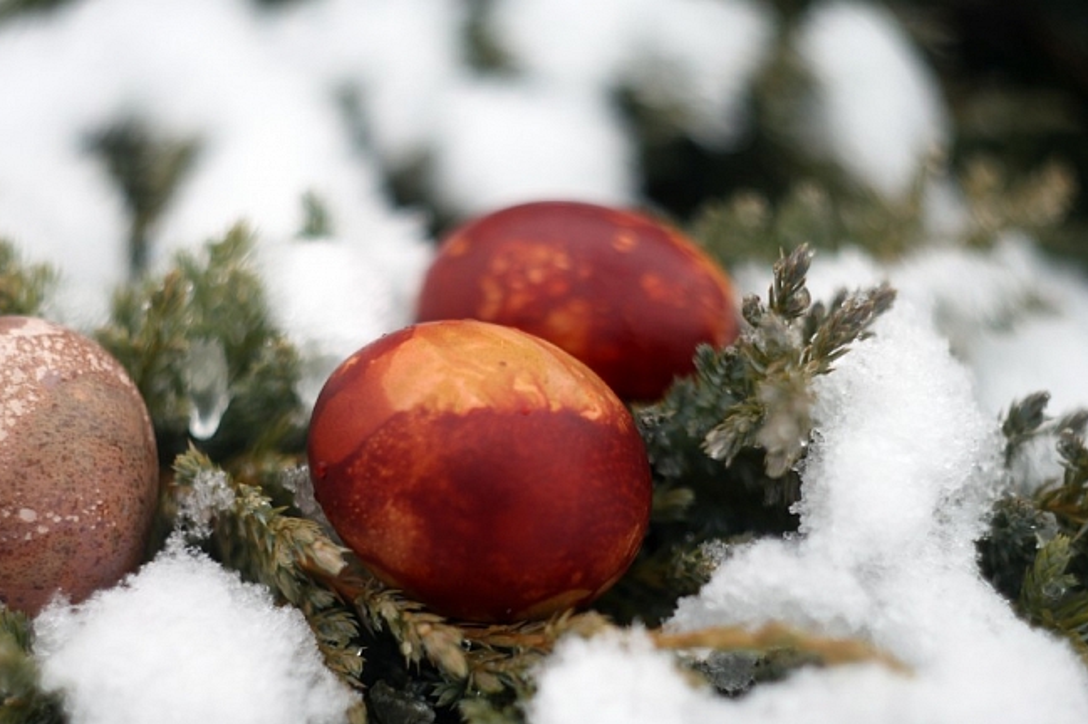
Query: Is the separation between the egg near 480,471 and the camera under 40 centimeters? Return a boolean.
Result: true
